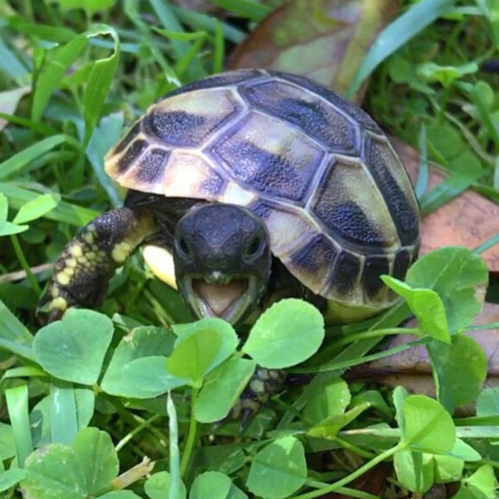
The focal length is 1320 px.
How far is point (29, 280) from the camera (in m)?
0.18
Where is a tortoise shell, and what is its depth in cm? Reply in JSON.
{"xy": [285, 175], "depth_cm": 16.6}
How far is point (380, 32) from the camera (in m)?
0.21
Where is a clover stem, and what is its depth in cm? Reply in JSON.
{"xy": [353, 474], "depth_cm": 14.4}
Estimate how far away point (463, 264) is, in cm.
15.4
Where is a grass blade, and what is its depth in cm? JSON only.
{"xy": [99, 81], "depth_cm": 18.5}
